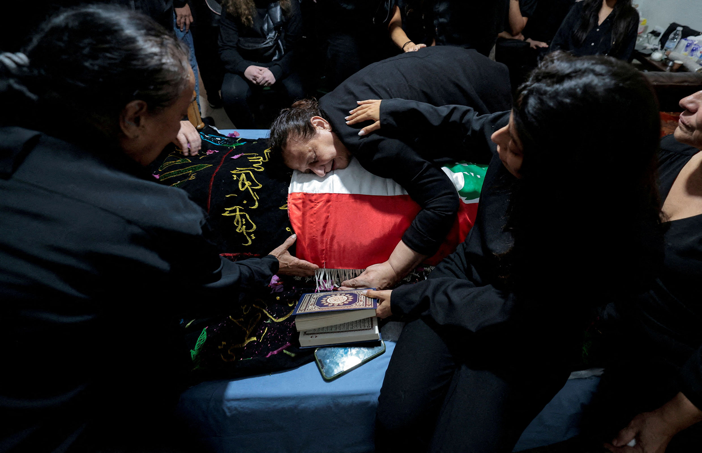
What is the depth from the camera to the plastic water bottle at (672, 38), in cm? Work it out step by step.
Edge pixels: (681, 26), (666, 51)
Physical size across the line of sight ≈ 24.2 cm
Size in pixels = √((681 − 666)² + (51 − 26)²) = 29 px
Focal length ≈ 360 px
Depth = focal length × physical size ÷ size in pixels = 360 × 24.2 ÷ 29 = 300.4 cm
